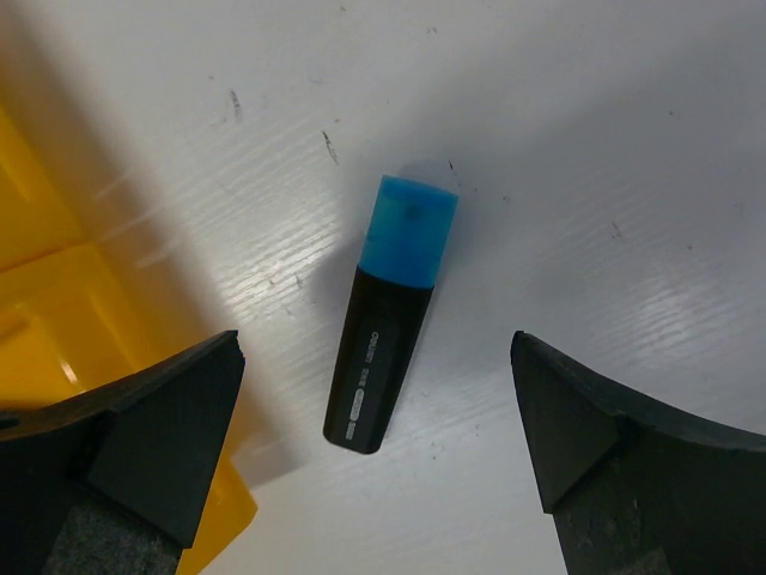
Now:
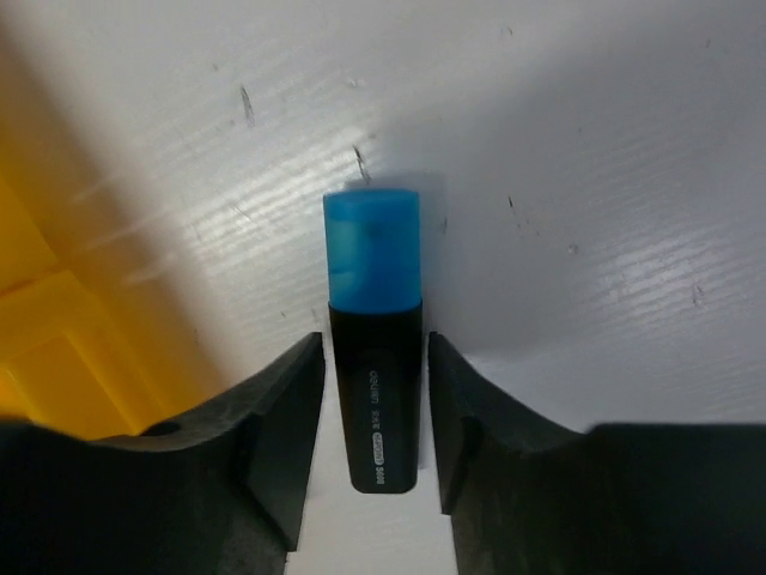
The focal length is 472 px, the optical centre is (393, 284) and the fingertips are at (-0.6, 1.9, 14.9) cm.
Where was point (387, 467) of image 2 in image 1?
[358, 425]
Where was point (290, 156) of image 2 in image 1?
[271, 145]
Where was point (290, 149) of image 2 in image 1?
[270, 139]
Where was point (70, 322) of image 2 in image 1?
[92, 284]
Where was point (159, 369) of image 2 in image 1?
[165, 343]
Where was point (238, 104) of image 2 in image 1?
[229, 105]
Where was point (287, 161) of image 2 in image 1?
[269, 149]
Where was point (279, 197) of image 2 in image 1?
[262, 183]
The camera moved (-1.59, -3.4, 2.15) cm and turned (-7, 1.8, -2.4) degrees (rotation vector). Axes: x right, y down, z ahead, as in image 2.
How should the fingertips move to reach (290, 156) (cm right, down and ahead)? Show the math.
Match in image 1: (271, 145)
Lens distortion: small
Corrected for the turn = (271, 145) rotated by (7, -1.8, 2.4) degrees = (257, 72)
Parallax in y = 72 - 156 = -84 px
Pixels from centre = 72 - 284 = -212 px
Depth = (focal length * move down - pixels from centre * move ahead) / parallax = (472 * (-3.4) - (-212) * 2.15) / (-84) = (-1604.8 - (-455.8)) / (-84) = -1149 / (-84) = 13.7 cm
Right of the camera = (x - centre x) * depth / focal length = (290 - 393) * 13.7 / 472 = -3.0 cm
Down from the camera = (y - centre y) * depth / focal length = (156 - 284) * 13.7 / 472 = -3.7 cm
Offset = (right, down, depth) - fingertips = (-3.0, -3.7, 13.7) - (-0.6, 1.9, 14.9) = (-2.4, -5.6, -1.2) cm
Is that point where the fingertips would close? no
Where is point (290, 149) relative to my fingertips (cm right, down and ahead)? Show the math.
Match in image 1: (270, 139)
Lens distortion: small
Corrected for the turn = (270, 139) rotated by (7, -1.8, 2.4) degrees = (255, 66)
Parallax in y = 66 - 149 = -83 px
Pixels from centre = 66 - 284 = -218 px
Depth = (focal length * move down - pixels from centre * move ahead) / parallax = (472 * (-3.4) - (-218) * 2.15) / (-83) = (-1604.8 - (-468.7)) / (-83) = -1136.1 / (-83) = 13.7 cm
Right of the camera = (x - centre x) * depth / focal length = (290 - 393) * 13.7 / 472 = -3.0 cm
Down from the camera = (y - centre y) * depth / focal length = (149 - 284) * 13.7 / 472 = -3.9 cm
Offset = (right, down, depth) - fingertips = (-3.0, -3.9, 13.7) - (-0.6, 1.9, 14.9) = (-2.4, -5.8, -1.2) cm
Is that point where the fingertips would close? no
